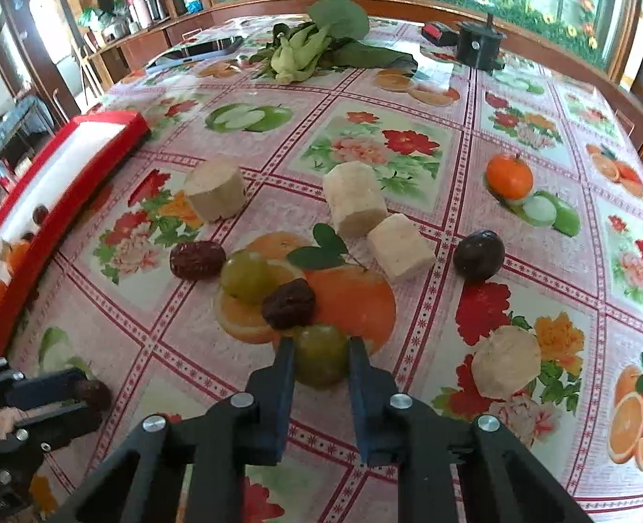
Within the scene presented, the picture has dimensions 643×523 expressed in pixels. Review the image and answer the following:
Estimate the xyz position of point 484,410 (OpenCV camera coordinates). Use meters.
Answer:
(0.075, 0.067, 0.105)

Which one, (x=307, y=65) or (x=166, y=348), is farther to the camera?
(x=307, y=65)

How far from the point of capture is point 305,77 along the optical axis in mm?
249

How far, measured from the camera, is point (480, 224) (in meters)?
0.155

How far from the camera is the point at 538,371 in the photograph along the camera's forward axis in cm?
9.1

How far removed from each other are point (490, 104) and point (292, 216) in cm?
24.3

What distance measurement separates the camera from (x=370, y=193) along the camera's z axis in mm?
138

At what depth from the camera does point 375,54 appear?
25.9 cm

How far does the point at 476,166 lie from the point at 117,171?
0.999 feet

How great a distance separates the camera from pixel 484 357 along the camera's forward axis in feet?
0.345

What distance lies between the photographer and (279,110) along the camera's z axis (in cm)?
22.4

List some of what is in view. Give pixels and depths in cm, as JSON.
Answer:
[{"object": "green grape", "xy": [321, 354], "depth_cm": 10.8}, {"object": "tablecloth", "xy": [417, 119], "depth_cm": 21.0}]

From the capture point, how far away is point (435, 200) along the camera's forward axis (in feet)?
0.540

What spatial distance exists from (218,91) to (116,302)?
0.244 meters

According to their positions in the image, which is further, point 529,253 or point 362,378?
point 529,253

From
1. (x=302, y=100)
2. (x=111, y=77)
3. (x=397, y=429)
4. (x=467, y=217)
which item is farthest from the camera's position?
(x=111, y=77)

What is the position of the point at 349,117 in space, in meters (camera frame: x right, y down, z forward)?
(0.022, -0.116, 0.212)

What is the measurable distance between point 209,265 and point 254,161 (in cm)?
9.0
